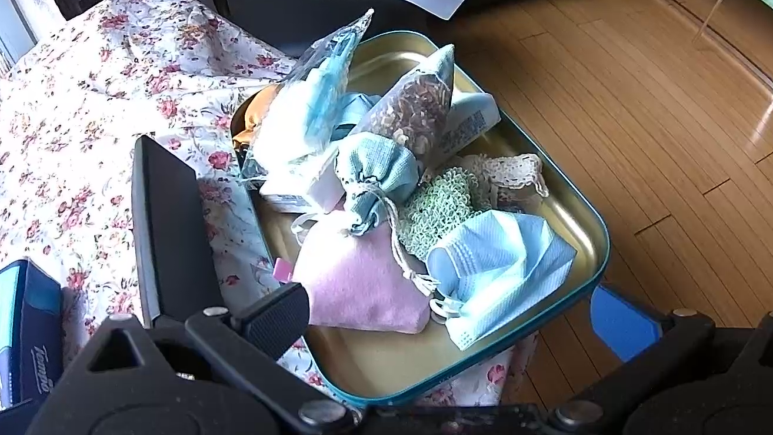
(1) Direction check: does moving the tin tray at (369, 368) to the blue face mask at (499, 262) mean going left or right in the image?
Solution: right
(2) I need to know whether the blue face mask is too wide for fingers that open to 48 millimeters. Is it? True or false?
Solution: true
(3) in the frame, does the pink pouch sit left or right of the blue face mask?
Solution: left
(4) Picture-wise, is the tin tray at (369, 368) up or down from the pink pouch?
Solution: down
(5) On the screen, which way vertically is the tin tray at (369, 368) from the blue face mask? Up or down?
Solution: down
